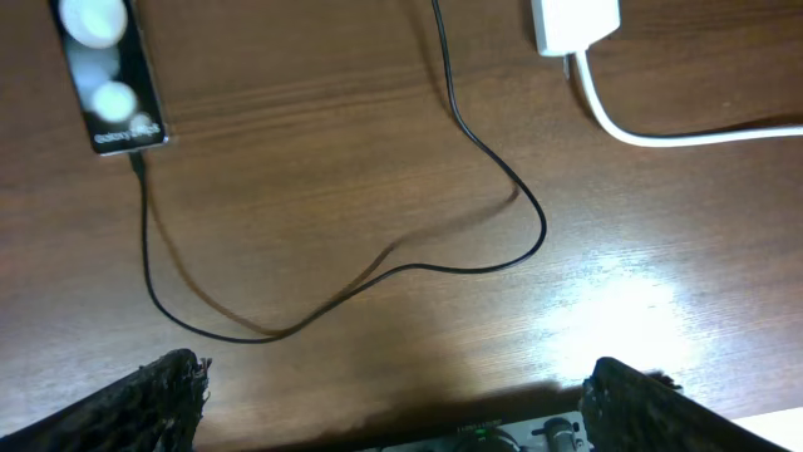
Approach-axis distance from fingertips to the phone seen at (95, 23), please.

~31.9 cm

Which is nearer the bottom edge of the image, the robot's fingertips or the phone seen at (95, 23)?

the robot's fingertips

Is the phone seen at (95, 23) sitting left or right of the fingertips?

left

